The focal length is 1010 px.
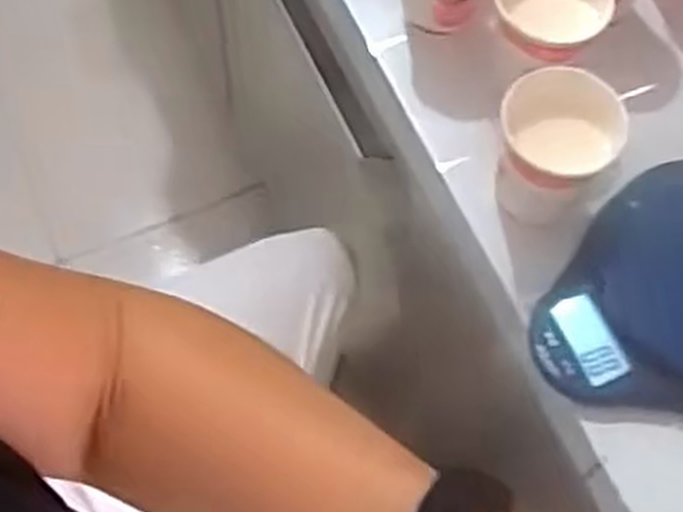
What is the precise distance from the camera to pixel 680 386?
1.832ft

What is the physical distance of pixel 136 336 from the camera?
403mm

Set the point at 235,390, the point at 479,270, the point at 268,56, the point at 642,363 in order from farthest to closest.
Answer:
the point at 268,56 > the point at 479,270 > the point at 642,363 > the point at 235,390

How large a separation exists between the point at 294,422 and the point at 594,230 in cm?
27.3

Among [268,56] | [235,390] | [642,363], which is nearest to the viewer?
[235,390]

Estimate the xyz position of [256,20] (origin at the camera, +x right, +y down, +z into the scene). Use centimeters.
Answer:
(-14.3, -39.7, 168.0)

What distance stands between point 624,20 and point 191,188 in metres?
1.219

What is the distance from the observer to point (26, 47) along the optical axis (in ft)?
5.956

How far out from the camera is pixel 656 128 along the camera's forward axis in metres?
0.656

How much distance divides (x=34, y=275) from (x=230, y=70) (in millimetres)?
1387

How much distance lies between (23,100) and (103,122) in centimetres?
15.7

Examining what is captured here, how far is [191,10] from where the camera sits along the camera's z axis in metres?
1.731

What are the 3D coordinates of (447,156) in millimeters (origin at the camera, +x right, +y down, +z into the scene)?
(67, -63, 631)

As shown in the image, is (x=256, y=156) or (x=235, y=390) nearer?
(x=235, y=390)

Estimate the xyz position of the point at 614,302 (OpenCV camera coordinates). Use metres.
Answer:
(0.154, 0.026, 0.569)

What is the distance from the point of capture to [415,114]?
0.646 meters

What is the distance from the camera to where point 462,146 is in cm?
63.1

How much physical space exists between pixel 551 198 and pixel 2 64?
1.467 meters

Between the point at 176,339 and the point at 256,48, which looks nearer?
the point at 176,339

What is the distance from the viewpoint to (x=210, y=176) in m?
1.779

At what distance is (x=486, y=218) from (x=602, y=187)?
72 mm

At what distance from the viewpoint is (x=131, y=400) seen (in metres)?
0.401

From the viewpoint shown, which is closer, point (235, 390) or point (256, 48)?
point (235, 390)
